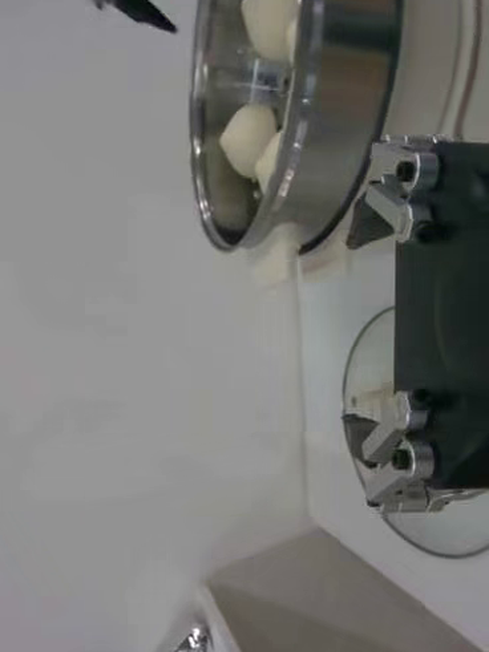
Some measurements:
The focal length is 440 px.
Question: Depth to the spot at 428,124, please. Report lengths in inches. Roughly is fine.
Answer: 13

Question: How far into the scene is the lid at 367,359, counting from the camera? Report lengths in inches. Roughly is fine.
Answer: 22

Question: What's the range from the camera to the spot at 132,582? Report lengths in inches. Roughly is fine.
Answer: 25

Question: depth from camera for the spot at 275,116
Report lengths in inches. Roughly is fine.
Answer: 19

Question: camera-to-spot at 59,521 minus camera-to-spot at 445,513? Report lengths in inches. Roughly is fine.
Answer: 6

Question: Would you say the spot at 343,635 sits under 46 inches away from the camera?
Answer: yes

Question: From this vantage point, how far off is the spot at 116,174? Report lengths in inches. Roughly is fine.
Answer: 26

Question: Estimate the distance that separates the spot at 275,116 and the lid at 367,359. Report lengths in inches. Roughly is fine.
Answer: 12

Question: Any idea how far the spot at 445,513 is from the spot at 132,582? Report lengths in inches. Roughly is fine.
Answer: 18

